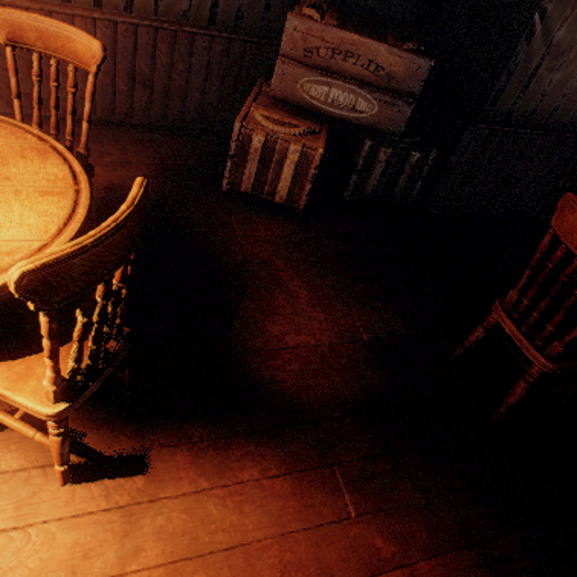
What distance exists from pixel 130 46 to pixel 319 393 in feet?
10.3

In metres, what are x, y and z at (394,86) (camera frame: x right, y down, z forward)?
(0.76, -1.47, 3.62)

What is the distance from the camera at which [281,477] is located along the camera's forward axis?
2255 mm

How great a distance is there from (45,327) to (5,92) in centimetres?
335

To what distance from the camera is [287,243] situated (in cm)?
360

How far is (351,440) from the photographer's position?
2.51 metres

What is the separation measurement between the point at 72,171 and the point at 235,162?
1690 mm

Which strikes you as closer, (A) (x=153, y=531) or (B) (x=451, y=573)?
(A) (x=153, y=531)

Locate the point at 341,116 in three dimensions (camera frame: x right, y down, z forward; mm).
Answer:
(394, -1327, 3818)

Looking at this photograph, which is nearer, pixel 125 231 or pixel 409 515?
pixel 125 231

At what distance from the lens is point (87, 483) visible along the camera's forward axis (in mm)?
1989

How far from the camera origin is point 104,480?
6.62 ft

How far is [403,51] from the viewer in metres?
3.47

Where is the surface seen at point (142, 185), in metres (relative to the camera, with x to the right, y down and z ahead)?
(-0.46, -0.32, 1.52)

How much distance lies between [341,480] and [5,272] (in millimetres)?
1707

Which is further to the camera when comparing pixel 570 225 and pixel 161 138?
pixel 161 138

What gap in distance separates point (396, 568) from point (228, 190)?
2.79 meters

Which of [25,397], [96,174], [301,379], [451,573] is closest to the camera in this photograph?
[25,397]

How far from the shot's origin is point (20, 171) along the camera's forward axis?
6.78 ft

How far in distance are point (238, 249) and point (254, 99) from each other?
1254 mm

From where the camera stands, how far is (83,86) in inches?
155

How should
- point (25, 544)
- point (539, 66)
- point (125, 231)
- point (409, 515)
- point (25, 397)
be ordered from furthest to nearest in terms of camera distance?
point (539, 66) → point (409, 515) → point (25, 544) → point (25, 397) → point (125, 231)

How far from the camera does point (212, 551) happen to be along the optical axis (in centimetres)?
194
